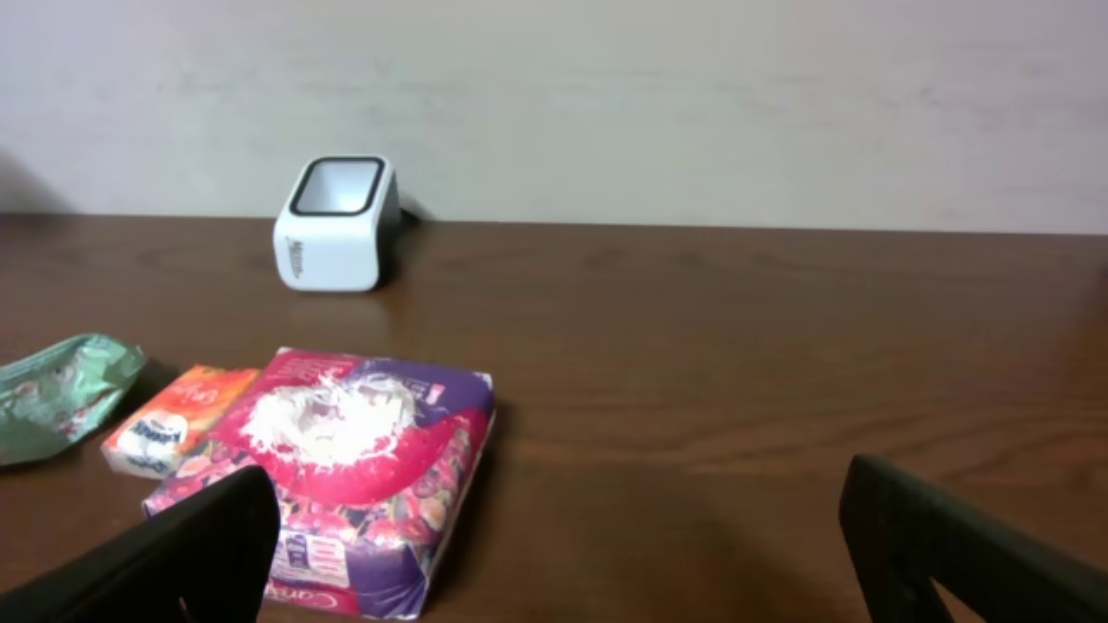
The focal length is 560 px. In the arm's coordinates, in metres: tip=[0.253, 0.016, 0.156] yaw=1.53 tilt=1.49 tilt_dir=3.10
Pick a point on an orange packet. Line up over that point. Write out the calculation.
Orange packet: pixel (148, 447)
Going straight down, the gripper lands: below the picture
Offset right in the picture ≈ -0.216 m
Offset up in the picture ≈ 0.155 m
Picture right, in the arm's axes = (cos(yaw), sin(yaw)) = (cos(1.53), sin(1.53)) = (0.041, 0.999)
Picture up, in the arm's axes = (-sin(yaw), cos(yaw)) = (-0.999, 0.041)
Move = offset right × picture right + offset up × picture up = -0.216 × (0.041, 0.999) + 0.155 × (-0.999, 0.041) = (-0.164, -0.209) m
New position = tip + move = (0.253, 0.016) + (-0.164, -0.209) = (0.089, -0.193) m
Length of the move = √((-0.164)² + (-0.209)²) = 0.266 m
Lined up before the move (within 0.02 m)? 0.266 ≥ 0.02, so no
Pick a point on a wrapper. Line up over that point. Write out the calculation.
Wrapper: pixel (364, 430)
Going straight down, the gripper lands: below the picture
Offset right in the picture ≈ -0.085 m
Offset up in the picture ≈ 0.130 m
Picture right, in the arm's axes = (cos(yaw), sin(yaw)) = (cos(1.53), sin(1.53)) = (0.041, 0.999)
Picture up, in the arm's axes = (-sin(yaw), cos(yaw)) = (-0.999, 0.041)
Move = offset right × picture right + offset up × picture up = -0.085 × (0.041, 0.999) + 0.130 × (-0.999, 0.041) = (-0.133, -0.080) m
New position = tip + move = (0.253, 0.016) + (-0.133, -0.080) = (0.120, -0.064) m
Length of the move = √((-0.133)² + (-0.080)²) = 0.155 m
Lined up before the move (within 0.02 m)? 0.155 ≥ 0.02, so no
